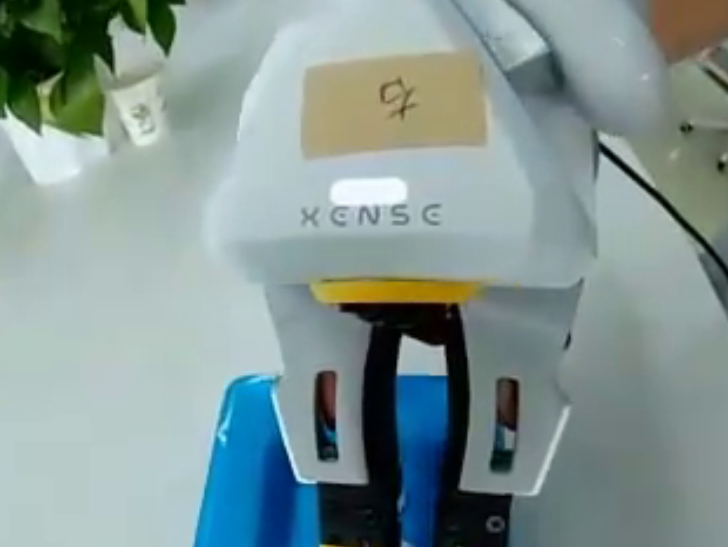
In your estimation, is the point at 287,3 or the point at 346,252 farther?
the point at 287,3

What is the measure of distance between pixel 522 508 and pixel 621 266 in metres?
0.20

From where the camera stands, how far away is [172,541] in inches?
8.34

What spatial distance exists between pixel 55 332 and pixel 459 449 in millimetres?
329

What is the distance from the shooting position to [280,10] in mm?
949

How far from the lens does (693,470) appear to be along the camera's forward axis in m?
0.21

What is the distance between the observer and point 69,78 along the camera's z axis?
15.11 inches

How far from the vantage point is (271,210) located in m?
0.07

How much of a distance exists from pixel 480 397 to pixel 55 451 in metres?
0.27

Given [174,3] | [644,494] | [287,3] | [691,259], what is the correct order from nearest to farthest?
1. [644,494]
2. [691,259]
3. [174,3]
4. [287,3]

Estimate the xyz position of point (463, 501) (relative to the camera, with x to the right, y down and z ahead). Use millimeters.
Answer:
(28, 63, 126)

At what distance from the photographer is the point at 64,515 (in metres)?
0.22

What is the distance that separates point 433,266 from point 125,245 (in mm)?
389

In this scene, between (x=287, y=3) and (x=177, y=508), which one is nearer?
(x=177, y=508)

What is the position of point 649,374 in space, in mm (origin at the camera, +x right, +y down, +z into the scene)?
(170, 56, 257)

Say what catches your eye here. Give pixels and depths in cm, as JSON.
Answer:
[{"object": "container", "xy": [240, 529], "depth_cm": 19.6}]

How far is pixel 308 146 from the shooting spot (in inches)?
2.55

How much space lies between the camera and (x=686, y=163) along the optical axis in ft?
5.69
